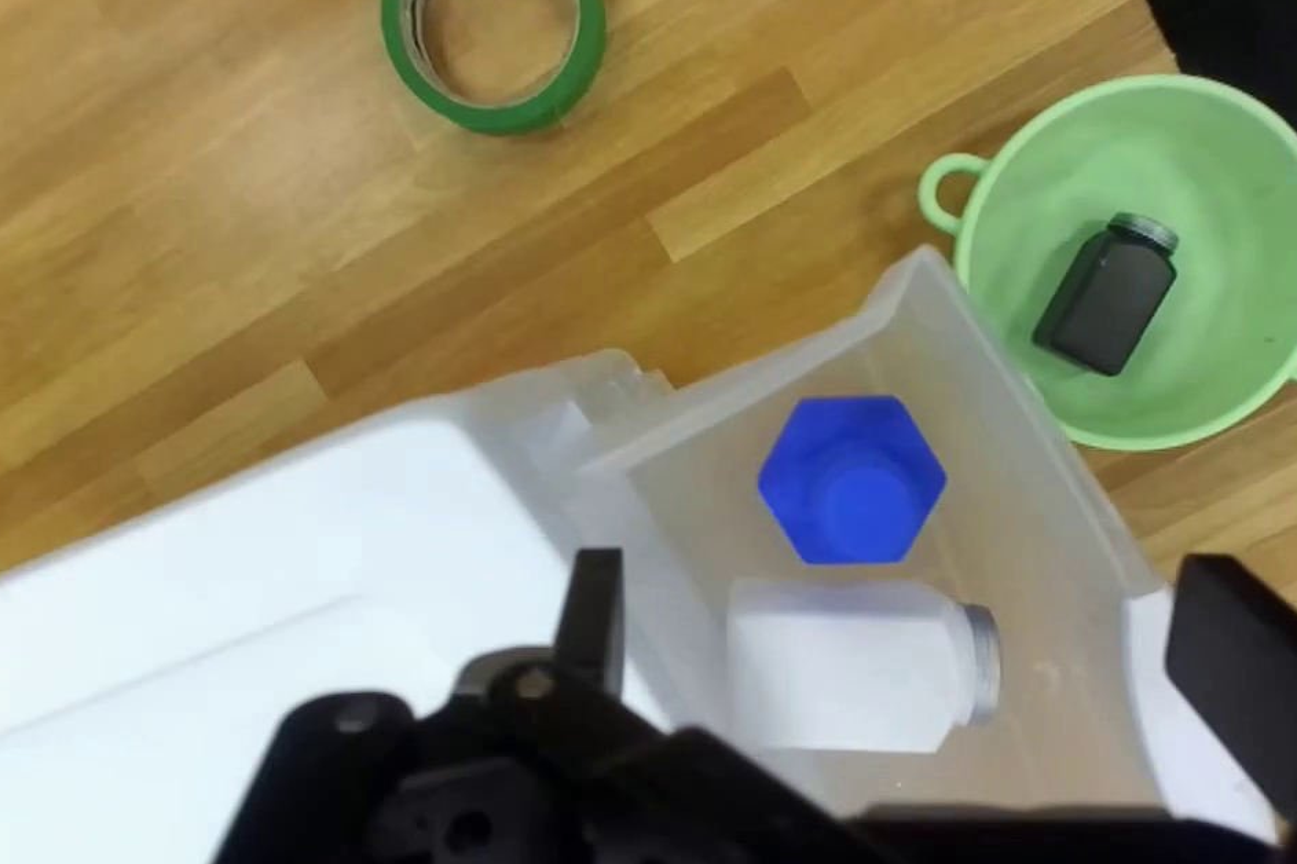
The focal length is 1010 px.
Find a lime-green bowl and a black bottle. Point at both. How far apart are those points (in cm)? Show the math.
Lime-green bowl: at (1270, 240), depth ≈ 45.4 cm
Black bottle: at (1106, 300), depth ≈ 44.7 cm
Offset across the image ≈ 8.1 cm
Depth offset = 45.4 - 44.7 = 0.7 cm
Straight-line distance = √(offset across the image² + depth offset²) = √(8.1² + 0.7²) = 8.1 cm
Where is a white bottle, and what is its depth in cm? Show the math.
Pixel: (845, 667)
Edges: (728, 662), (999, 669)
Size in the image = √((999 - 728)² + (669 - 662)²) = 271 px
Physical size ≈ 6.7 cm
Distance from the camera = focal length · physical size / size in the image = 1010 · 6.7 / 271 = 25.0 cm
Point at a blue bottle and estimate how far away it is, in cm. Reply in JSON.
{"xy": [852, 482], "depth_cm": 21.6}
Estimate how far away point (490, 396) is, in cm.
22.3
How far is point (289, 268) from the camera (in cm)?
50.7
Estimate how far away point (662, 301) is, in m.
0.499
